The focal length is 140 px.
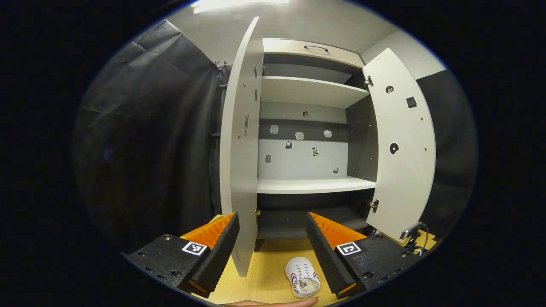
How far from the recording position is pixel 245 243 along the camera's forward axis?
0.714ft

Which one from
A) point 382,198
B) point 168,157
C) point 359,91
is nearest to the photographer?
point 382,198

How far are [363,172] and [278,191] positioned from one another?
17.23 inches

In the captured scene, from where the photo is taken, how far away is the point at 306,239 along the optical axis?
51.0 cm

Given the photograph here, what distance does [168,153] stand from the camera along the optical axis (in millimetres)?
552

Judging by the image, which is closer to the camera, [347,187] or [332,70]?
[347,187]

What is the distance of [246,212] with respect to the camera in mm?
247

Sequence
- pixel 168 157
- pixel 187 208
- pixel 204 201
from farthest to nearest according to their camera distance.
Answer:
pixel 204 201
pixel 187 208
pixel 168 157

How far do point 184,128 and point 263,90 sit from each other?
20.26 inches

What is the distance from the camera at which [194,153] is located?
0.769 metres

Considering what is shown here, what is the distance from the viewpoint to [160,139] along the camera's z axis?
48.6 centimetres

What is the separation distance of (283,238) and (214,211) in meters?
0.761

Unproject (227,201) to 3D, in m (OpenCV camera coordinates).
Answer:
(-0.057, 0.065, 0.155)

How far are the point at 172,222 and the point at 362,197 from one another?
3.282ft

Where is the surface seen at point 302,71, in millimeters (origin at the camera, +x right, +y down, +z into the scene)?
(155, -514, 585)

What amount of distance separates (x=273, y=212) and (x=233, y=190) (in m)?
0.512

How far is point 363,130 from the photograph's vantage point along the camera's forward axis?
1.800 feet

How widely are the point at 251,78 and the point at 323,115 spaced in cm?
57.4

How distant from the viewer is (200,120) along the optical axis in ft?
2.645

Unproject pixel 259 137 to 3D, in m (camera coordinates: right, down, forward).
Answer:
(-0.073, -0.112, 0.694)

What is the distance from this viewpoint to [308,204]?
66.9 cm

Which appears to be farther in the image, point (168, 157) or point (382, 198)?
point (168, 157)

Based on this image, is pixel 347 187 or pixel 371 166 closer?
pixel 347 187
